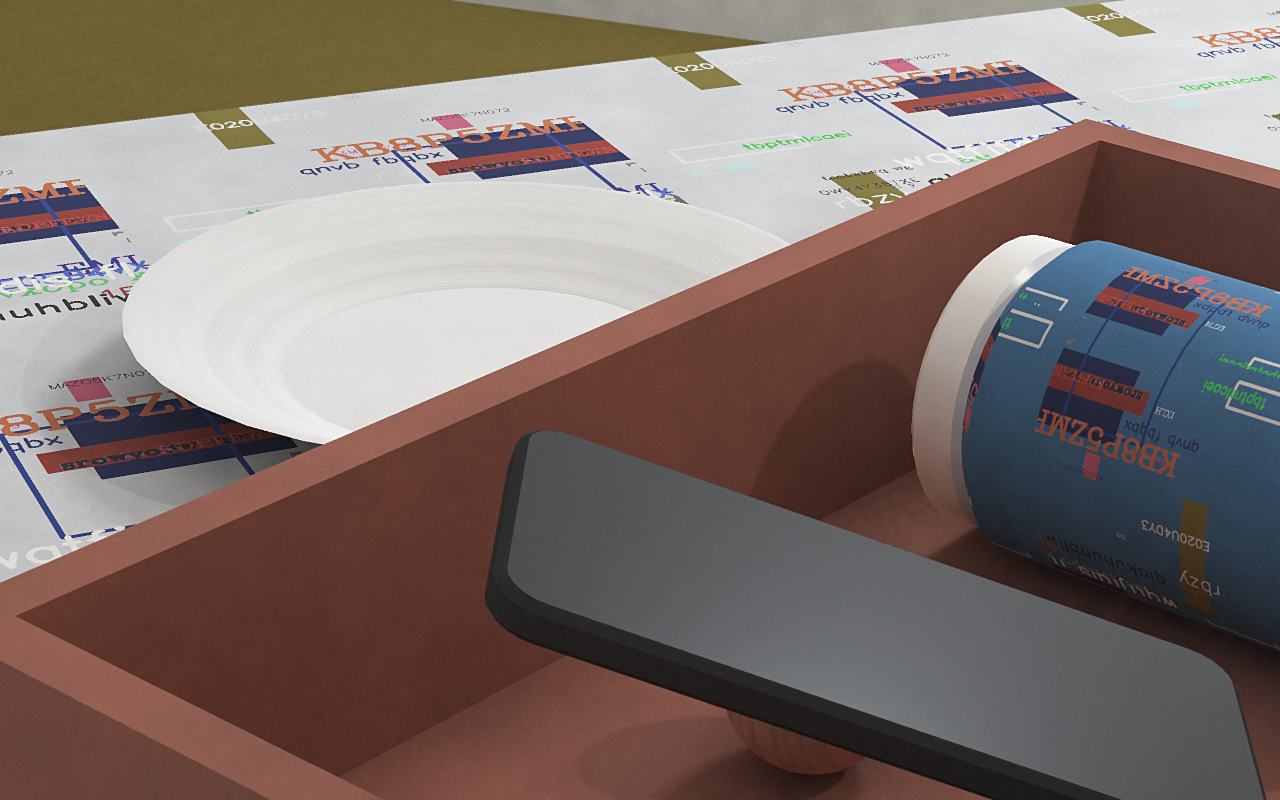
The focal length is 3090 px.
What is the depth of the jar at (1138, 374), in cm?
73.3
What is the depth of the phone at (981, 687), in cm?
57.7
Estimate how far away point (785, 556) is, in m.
0.592
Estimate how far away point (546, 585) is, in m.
0.549
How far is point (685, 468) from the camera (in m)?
0.739
